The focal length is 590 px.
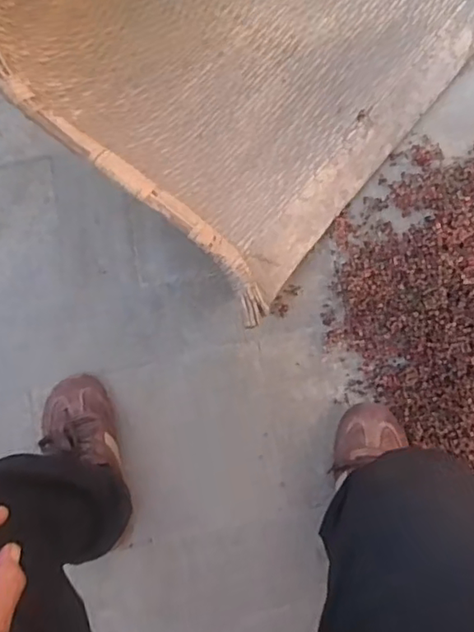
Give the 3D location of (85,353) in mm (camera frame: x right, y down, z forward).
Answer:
(-212, 50, 856)

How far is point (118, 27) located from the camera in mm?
870

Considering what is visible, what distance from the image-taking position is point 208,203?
0.79m

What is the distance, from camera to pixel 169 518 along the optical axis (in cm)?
81.8

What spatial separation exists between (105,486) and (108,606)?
0.21 m

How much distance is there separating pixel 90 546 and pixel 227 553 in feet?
0.64

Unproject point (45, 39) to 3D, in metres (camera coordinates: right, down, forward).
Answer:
(-0.265, -0.385, 0.803)

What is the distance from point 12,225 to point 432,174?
62.4 centimetres

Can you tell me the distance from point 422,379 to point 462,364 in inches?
2.21

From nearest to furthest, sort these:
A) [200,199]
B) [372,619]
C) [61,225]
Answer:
[372,619] → [200,199] → [61,225]

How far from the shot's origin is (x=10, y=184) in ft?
2.92

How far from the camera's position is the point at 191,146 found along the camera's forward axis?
0.84 meters

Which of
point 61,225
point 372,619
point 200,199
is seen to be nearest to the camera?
point 372,619

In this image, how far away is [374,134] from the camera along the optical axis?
84.2 cm

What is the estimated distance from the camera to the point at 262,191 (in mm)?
817

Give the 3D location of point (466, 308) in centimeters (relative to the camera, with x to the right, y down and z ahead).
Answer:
(30.6, -1.2, 77.0)

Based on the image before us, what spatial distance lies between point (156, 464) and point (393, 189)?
510 millimetres

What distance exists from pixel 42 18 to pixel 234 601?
81.8cm

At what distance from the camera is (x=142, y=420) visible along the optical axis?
2.750 feet

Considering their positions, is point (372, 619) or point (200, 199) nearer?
point (372, 619)

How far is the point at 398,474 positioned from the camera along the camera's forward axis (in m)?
0.40

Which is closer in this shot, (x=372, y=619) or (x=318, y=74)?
(x=372, y=619)
